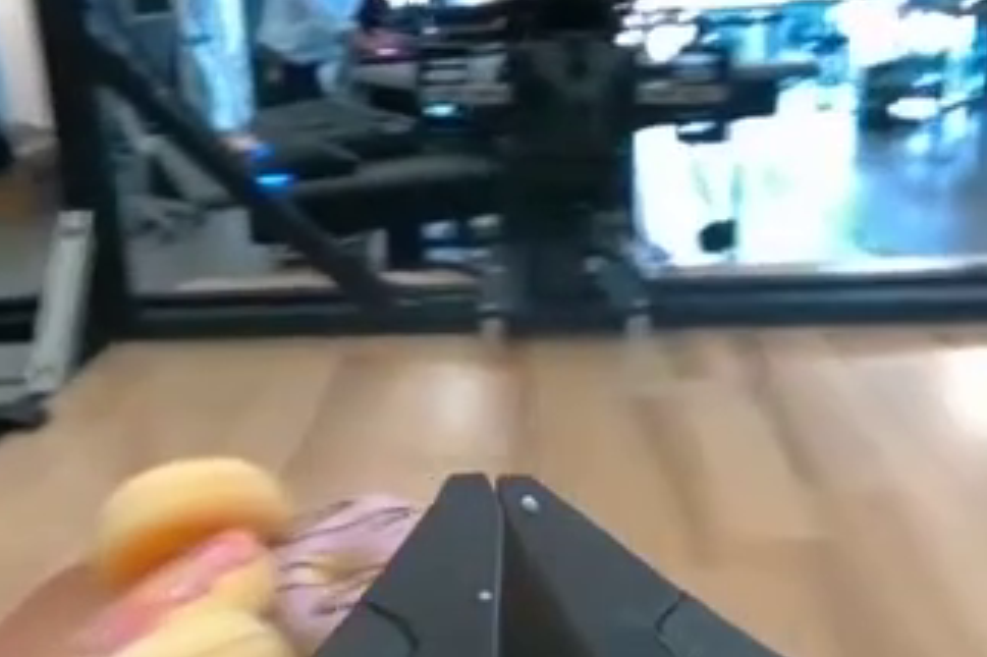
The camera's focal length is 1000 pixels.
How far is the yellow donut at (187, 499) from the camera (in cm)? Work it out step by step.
Actual size ≈ 7.5 cm
Edge pixels: (94, 541), (278, 484)
Size in pixels = √((278 − 94)² + (541 − 484)²) = 193 px
Depth = focal length × actual size / size in pixels = 1000 × 7.5 / 193 = 38.9 cm
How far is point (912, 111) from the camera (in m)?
4.366
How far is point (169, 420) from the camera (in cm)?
63.8
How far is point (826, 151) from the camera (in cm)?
457.5
